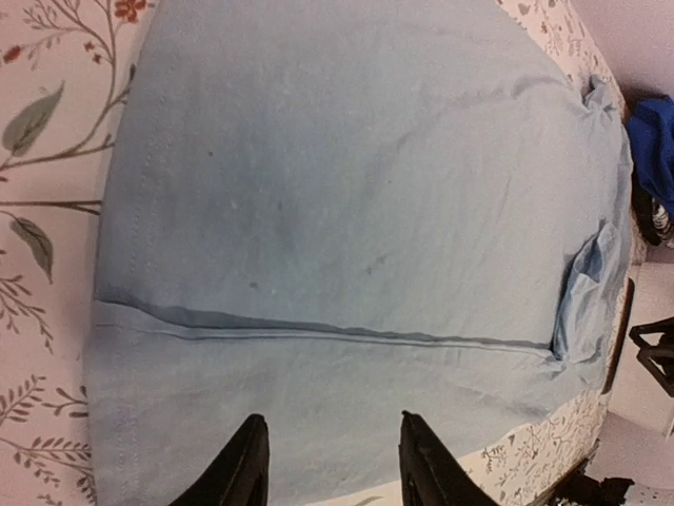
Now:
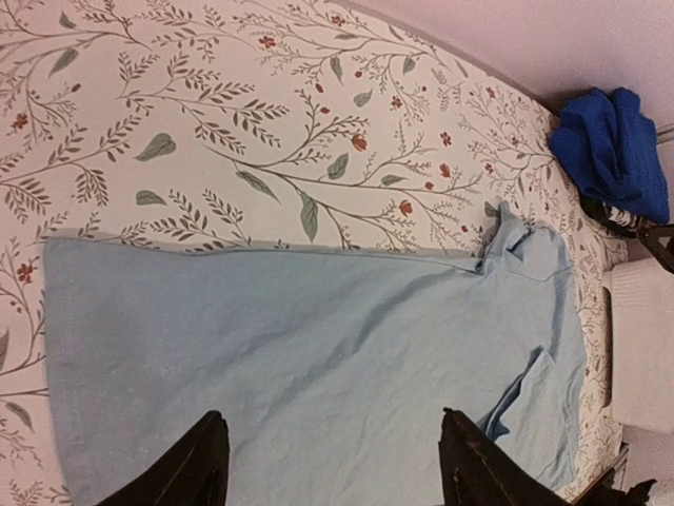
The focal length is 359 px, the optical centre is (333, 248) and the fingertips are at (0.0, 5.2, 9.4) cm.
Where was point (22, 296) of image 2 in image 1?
[111, 40]
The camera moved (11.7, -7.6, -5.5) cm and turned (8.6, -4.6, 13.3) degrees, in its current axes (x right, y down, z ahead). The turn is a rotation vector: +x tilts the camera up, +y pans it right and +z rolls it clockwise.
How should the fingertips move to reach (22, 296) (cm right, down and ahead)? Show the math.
Match in image 1: (111, 40)
Lens distortion: too large to triangulate
Depth: about 17.8 cm
Right of the camera: about -21.0 cm
Down from the camera: about 3.3 cm
From the fingertips = (right, down, depth) - fingertips = (-21.0, 3.3, 17.8) - (0.0, 5.2, 9.4) = (-21.0, -1.9, 8.4) cm
Between the fingers? no
